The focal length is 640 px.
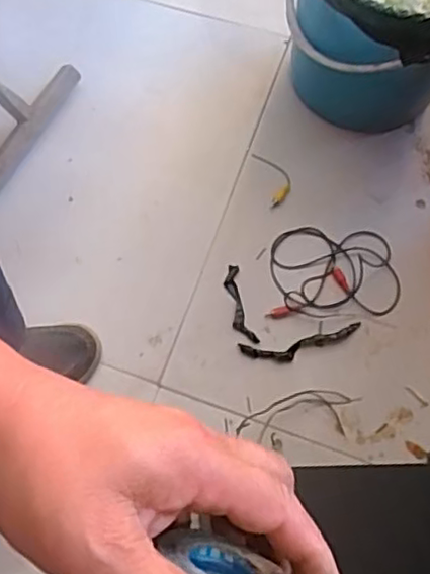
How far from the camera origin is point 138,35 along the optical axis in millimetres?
976

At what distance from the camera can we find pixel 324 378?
30.88 inches

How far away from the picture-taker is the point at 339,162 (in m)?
0.907

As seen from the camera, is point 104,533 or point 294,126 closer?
point 104,533

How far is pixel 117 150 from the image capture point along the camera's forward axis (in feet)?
2.903

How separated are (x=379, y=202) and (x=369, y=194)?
0.018 m

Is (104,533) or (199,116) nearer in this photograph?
(104,533)

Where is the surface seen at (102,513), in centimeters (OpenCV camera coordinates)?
(-3.8, 7.5, 21.7)

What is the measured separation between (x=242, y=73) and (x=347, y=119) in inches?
6.68

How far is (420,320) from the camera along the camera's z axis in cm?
81.5

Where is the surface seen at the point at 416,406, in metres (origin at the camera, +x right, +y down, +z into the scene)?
(0.231, 0.135, 0.777)

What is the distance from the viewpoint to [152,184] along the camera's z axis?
86.9cm

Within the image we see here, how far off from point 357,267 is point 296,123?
23.7cm

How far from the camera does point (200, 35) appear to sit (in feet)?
3.195

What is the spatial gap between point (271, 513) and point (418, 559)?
0.399 m

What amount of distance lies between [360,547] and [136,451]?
42.7 cm

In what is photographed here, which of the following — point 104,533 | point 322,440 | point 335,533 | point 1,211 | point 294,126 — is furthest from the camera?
point 294,126

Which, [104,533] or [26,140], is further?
[26,140]

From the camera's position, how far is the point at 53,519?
0.216 meters

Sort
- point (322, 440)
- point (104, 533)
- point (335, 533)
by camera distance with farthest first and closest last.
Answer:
point (322, 440), point (335, 533), point (104, 533)

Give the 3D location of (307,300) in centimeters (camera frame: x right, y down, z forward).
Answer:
(11.3, 1.4, 81.5)

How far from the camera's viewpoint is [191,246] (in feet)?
2.738
